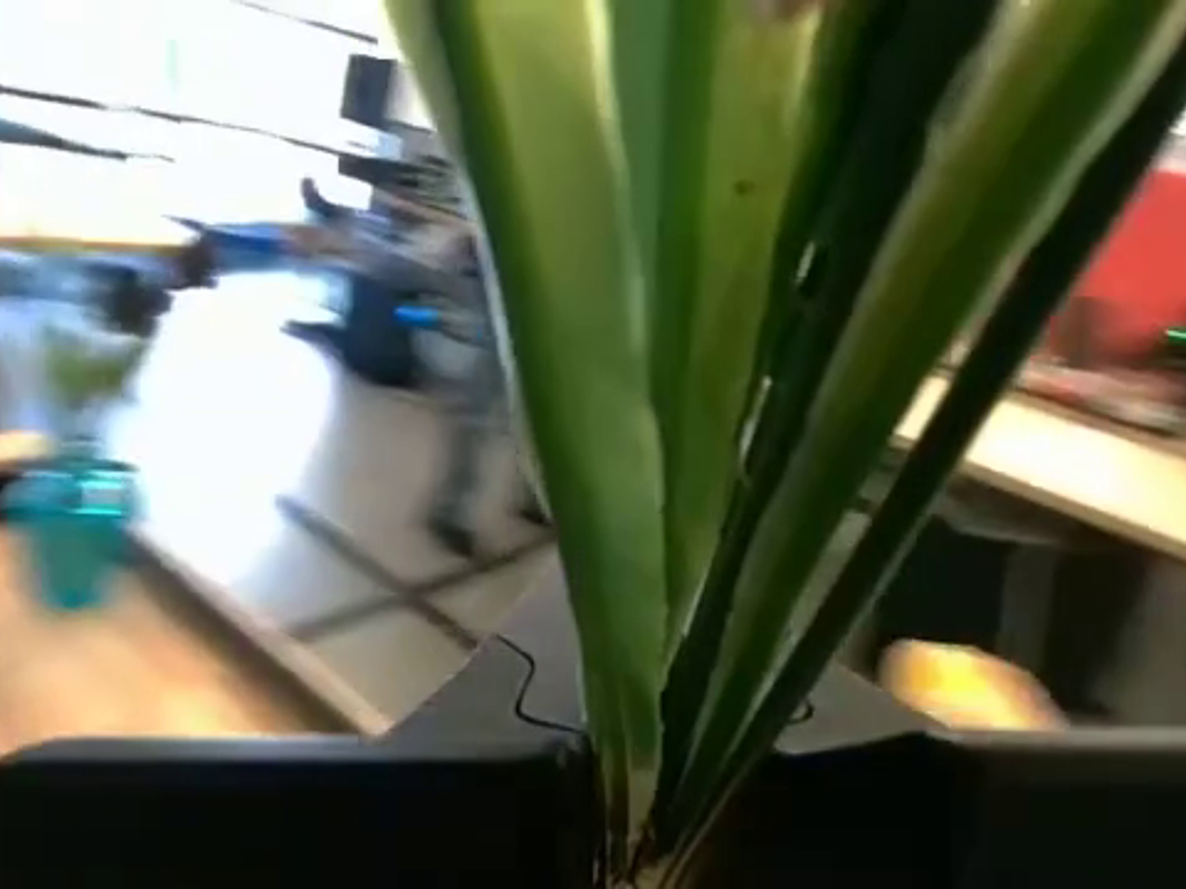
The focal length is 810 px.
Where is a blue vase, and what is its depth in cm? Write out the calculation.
Position in the image: (75, 495)
Endpoints: (58, 453), (105, 596)
Apparent size = √((105 - 58)² + (596 - 453)²) = 151 px
True size ≈ 11.6 cm
Distance = focal length × true size / apparent size = 810 × 11.6 / 151 = 62.2 cm
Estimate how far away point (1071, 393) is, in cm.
234.2
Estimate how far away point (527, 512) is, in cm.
290.7
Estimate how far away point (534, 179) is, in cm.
6.2
